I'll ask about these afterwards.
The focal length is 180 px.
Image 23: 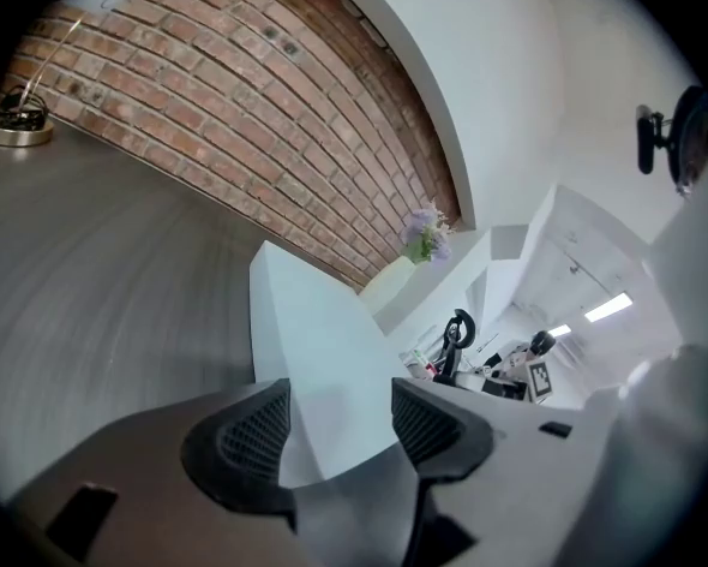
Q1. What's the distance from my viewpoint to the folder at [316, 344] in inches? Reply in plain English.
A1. Looking through the camera, the folder at [316, 344] is about 7.2 inches away.

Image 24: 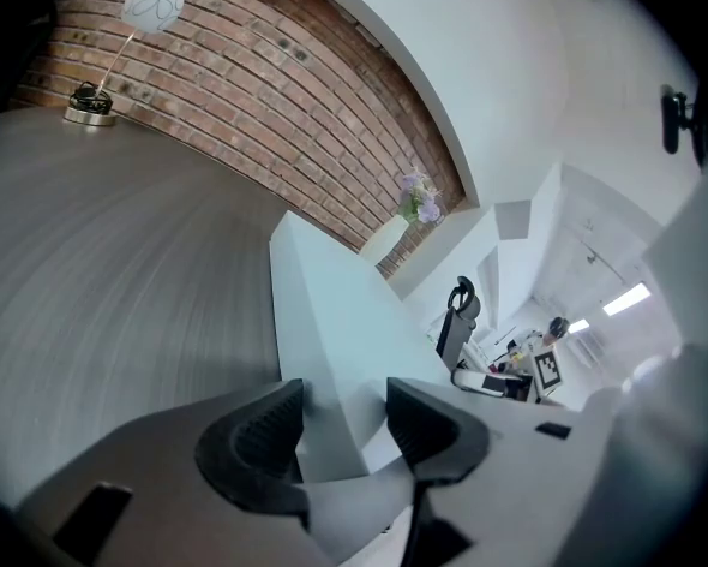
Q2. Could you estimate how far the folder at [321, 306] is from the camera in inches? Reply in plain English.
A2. From the look of it, the folder at [321, 306] is 4.9 inches from the camera.

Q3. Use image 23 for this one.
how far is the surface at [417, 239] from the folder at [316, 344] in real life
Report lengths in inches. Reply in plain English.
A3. The actual distance between the folder at [316, 344] and the surface at [417, 239] is close to 13.4 inches.

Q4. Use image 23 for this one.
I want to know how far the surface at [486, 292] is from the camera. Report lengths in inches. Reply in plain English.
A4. The distance between the lens and the surface at [486, 292] is 68.8 inches.

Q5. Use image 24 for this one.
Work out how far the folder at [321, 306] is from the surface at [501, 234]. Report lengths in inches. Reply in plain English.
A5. The actual distance between the folder at [321, 306] and the surface at [501, 234] is close to 58.5 inches.

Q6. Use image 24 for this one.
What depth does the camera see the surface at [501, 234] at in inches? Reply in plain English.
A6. Relative to the camera, the surface at [501, 234] sits at a depth of 42.9 inches.

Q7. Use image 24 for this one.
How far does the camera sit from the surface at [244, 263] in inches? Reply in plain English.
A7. The depth at the surface at [244, 263] is 8.2 inches.

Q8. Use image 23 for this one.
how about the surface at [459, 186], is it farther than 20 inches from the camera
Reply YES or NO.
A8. YES

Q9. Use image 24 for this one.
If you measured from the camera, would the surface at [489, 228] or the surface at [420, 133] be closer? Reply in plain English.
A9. When the surface at [489, 228] and the surface at [420, 133] are compared by distance to the camera, the closer is the surface at [420, 133].

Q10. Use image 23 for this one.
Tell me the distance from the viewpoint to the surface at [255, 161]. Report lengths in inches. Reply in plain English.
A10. The distance between the lens and the surface at [255, 161] is 16.0 inches.

